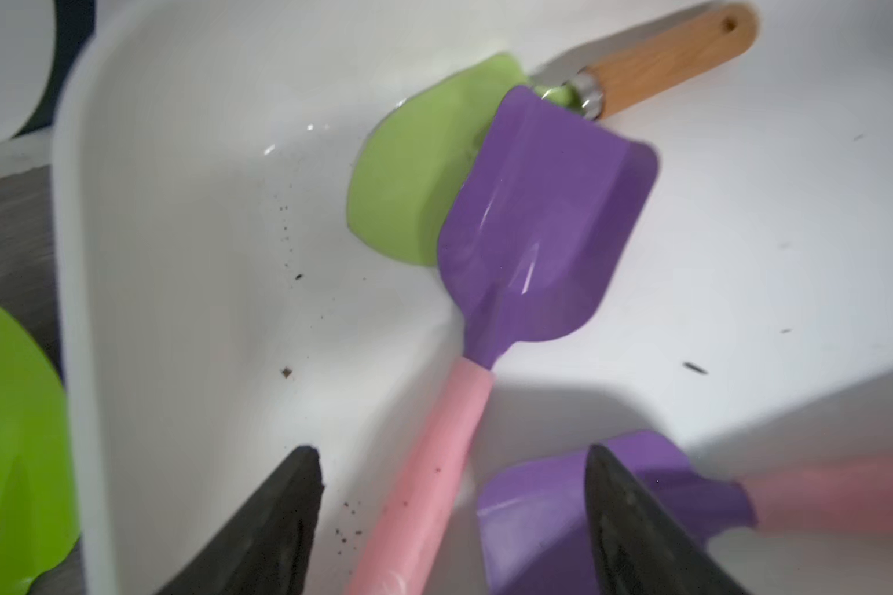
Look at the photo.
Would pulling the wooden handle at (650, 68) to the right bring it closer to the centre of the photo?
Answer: no
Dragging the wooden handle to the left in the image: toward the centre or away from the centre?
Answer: toward the centre
